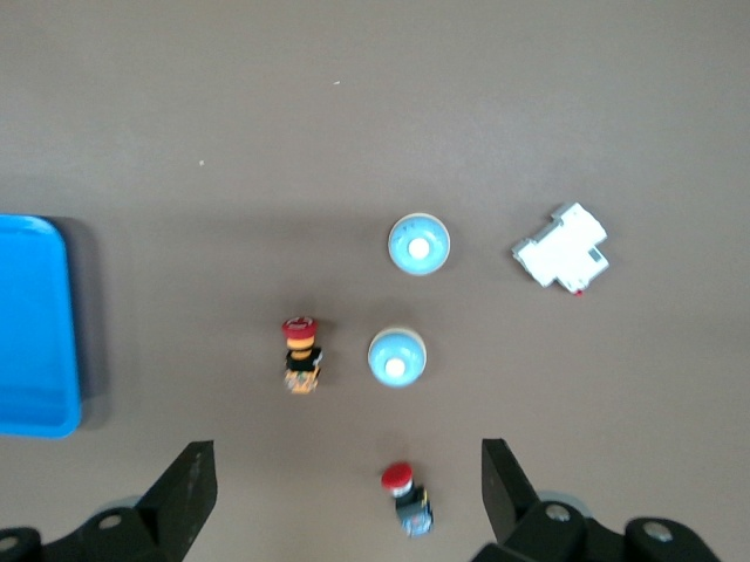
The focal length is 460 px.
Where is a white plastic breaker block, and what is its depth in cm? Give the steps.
Position in the image: (561, 248)
Edge pixels: (535, 280), (599, 222)
Span in the image = √((599 - 535)² + (280 - 222)²) = 86 px
True span ≈ 8.0 cm
Depth = focal length · true span / span in the image = 460 · 8.0 / 86 = 42.8 cm
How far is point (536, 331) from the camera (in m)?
0.488
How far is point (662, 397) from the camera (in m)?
0.488
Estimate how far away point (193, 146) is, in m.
0.483
